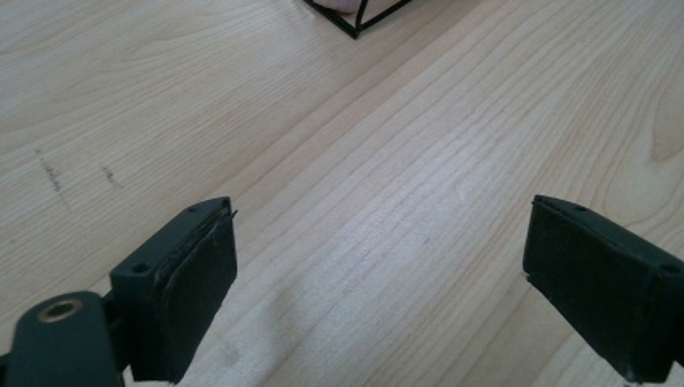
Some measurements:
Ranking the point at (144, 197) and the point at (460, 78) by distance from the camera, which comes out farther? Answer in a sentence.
The point at (460, 78) is further away.
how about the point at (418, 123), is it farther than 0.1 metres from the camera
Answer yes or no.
yes
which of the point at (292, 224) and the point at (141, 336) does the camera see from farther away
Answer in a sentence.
My answer is the point at (292, 224).
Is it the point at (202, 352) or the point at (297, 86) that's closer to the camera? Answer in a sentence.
It's the point at (202, 352).
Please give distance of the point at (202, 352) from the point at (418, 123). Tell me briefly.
0.135 metres
